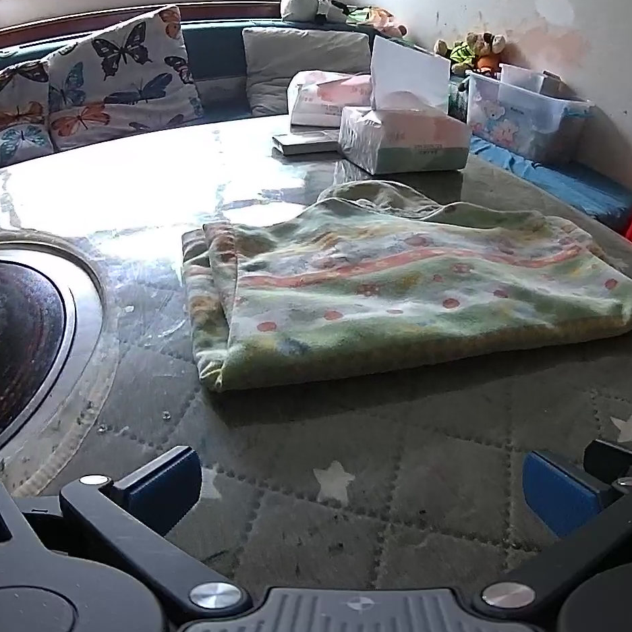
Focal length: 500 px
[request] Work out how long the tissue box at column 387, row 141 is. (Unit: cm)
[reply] 13.9 cm
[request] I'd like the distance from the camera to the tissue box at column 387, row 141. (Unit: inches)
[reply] 18.3 in
